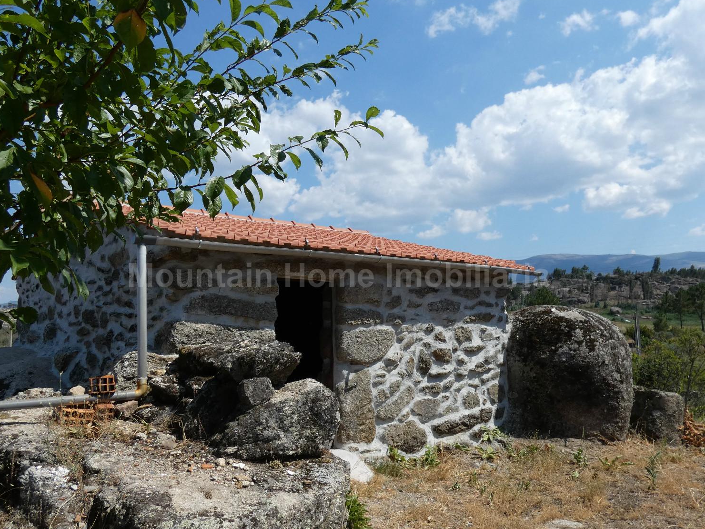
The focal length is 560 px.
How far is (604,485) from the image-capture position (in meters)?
5.67

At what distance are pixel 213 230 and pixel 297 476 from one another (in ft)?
9.11

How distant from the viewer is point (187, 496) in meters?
2.86

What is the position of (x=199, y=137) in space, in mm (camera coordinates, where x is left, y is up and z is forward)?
(536, 443, 1950)

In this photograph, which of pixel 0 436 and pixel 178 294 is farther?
pixel 178 294

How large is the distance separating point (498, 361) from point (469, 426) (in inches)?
39.0

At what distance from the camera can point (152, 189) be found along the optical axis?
7.45 feet

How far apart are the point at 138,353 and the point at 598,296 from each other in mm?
40969

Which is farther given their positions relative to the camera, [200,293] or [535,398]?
[535,398]

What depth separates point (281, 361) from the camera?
391 centimetres

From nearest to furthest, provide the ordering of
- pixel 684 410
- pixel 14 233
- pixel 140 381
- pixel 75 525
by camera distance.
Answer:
pixel 14 233, pixel 75 525, pixel 140 381, pixel 684 410

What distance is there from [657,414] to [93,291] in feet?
24.0

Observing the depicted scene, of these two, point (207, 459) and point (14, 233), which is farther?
point (207, 459)

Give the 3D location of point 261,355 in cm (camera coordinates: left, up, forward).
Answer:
(63, -63, 384)

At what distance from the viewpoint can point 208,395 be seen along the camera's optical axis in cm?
409

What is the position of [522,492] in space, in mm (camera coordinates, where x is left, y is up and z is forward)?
(-1627, -2189, 5363)

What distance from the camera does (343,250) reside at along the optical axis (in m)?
5.80

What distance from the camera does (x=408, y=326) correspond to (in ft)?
22.2

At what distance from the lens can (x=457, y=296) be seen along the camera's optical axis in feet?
23.7

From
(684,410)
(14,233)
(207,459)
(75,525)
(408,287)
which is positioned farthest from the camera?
(684,410)

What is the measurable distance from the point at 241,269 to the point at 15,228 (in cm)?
378

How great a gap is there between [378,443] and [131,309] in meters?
3.12

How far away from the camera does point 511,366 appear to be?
759 centimetres
